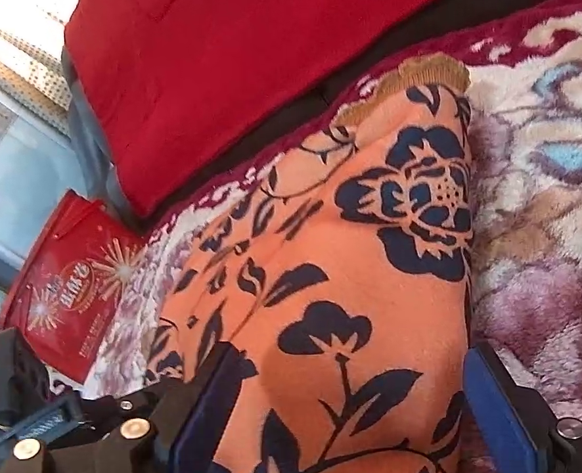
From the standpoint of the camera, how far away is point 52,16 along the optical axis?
912mm

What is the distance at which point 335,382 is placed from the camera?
0.128 meters

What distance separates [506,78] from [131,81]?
66.8 centimetres

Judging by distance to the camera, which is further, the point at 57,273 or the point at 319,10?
the point at 57,273

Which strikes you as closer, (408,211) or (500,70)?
(408,211)

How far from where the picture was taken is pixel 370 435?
0.390ft

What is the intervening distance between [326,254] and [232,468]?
93 mm

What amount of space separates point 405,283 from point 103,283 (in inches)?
26.85

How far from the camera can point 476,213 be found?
19.1 cm

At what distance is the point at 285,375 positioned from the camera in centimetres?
13.6

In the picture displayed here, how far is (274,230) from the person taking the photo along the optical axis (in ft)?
0.716

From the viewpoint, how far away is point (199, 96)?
1.875ft

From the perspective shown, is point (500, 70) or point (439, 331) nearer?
point (439, 331)

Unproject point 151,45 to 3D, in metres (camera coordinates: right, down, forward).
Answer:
(-0.246, -0.319, 0.602)

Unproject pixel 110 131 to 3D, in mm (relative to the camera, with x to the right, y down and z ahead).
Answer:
(-408, -231, 816)

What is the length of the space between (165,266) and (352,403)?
16.70 inches

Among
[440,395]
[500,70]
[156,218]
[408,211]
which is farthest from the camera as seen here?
[156,218]

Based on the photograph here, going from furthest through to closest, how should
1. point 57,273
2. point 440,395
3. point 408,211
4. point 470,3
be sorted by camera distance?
point 57,273 → point 470,3 → point 408,211 → point 440,395

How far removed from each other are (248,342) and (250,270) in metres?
0.055

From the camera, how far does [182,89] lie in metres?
0.592

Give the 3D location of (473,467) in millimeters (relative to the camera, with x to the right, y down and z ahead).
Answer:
(68, 92, 127)

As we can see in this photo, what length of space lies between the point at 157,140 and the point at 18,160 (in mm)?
891

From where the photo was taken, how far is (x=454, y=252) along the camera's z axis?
15.4 cm
